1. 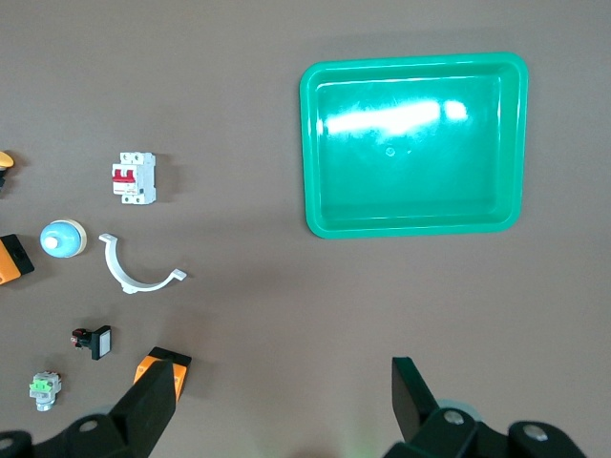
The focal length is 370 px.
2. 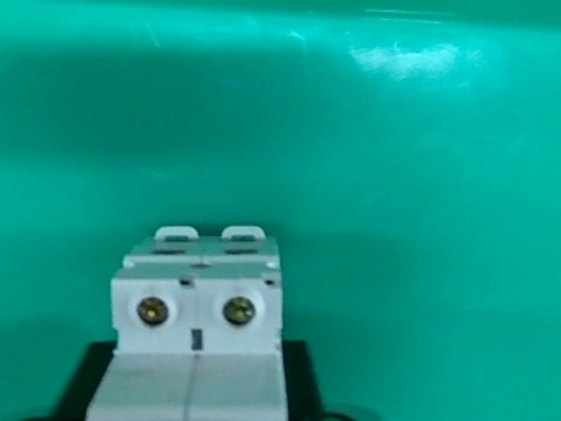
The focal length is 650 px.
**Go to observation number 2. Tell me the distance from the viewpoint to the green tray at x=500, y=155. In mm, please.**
The depth is 175 millimeters.

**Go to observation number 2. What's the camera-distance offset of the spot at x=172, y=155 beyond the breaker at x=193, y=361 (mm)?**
by 38 millimeters

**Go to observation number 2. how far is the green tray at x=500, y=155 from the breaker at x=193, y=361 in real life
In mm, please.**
98 millimeters or so.

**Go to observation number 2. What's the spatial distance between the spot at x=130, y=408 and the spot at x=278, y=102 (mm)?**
Approximately 87 millimeters.

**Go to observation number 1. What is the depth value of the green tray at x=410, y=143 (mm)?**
About 577 millimeters from the camera.

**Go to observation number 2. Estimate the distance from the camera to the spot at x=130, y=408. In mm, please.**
Depth: 117 millimeters.

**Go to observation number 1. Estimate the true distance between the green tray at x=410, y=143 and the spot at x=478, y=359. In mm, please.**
Looks like 393 millimeters.

